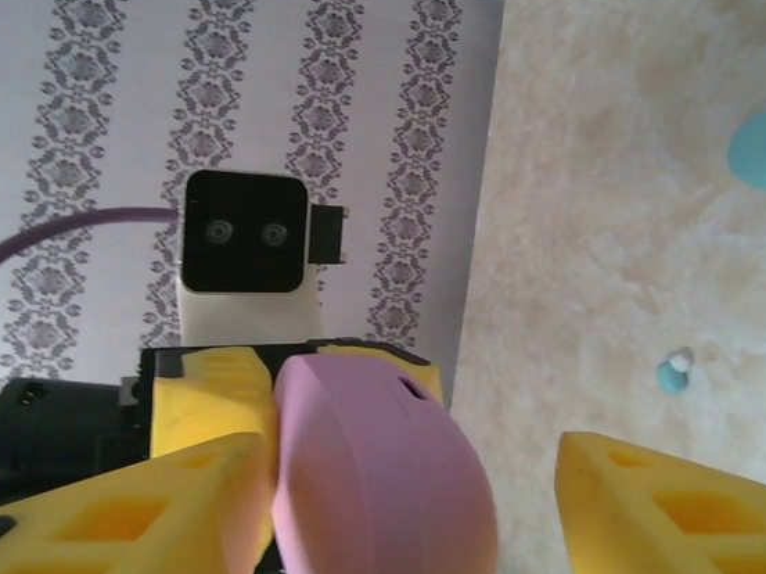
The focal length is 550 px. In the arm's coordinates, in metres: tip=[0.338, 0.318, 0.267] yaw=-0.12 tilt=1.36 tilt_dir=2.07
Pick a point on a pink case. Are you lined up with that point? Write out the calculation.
Pink case: pixel (383, 497)
Going straight down, the gripper lands at: (412, 458)
Gap right in the picture ≈ 0.013 m (measured parallel to the ground, though from here the point appears left of the landing spot)
Gap up in the picture ≈ -0.007 m
Picture right, in the arm's axes = (cos(yaw), sin(yaw)) = (cos(-0.12), sin(-0.12)) = (0.993, -0.120)
Picture up, in the arm's axes = (-sin(yaw), cos(yaw)) = (0.120, 0.993)
Move = gap right · picture right + gap up · picture up = 0.013 · (0.993, -0.120) + (-0.007) · (0.120, 0.993) = (0.012, -0.009) m
New position = tip + move = (0.338, 0.318) + (0.012, -0.009) = (0.350, 0.309) m
Distance to move = √(0.012² + (-0.009)²) = 0.015 m
Lined up (within 0.02 m)? 0.015 < 0.02, so yes
